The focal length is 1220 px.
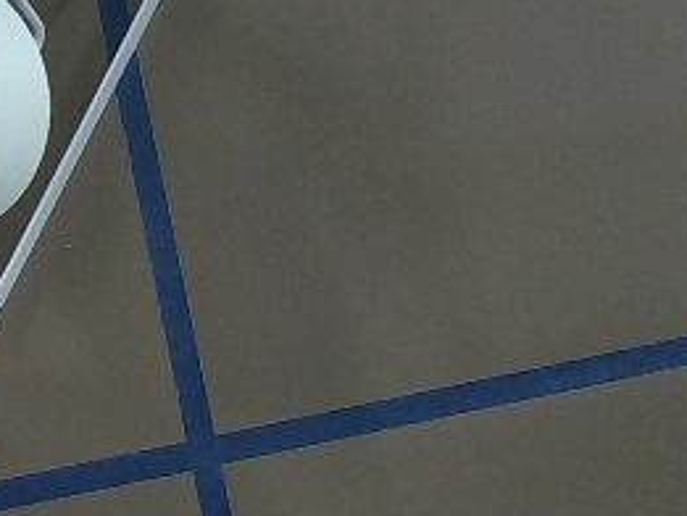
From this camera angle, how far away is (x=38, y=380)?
0.406 metres

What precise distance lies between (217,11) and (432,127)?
0.281 ft

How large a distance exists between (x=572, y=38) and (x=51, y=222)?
192 millimetres

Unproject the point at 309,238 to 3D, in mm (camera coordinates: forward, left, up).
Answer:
(421, 12, 7)

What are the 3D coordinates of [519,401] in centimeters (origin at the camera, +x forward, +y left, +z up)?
(41.7, -5.9, -4.9)

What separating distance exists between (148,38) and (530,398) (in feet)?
0.595

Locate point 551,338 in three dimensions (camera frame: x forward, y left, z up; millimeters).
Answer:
(421, -70, -27)

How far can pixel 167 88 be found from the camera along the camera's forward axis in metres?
0.426

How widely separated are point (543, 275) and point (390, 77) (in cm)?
8.6

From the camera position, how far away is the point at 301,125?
427 mm

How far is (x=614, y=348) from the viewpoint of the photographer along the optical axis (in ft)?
1.384

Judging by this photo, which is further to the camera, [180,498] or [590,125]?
[590,125]

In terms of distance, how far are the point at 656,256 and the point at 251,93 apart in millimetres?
150

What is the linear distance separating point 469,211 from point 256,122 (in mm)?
80

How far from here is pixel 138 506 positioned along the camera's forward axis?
1.317 ft

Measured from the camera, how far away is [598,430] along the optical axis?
417 millimetres

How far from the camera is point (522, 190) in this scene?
1.407 ft

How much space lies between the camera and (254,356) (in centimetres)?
41.3

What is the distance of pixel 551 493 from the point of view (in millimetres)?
412

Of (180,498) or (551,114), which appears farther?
(551,114)
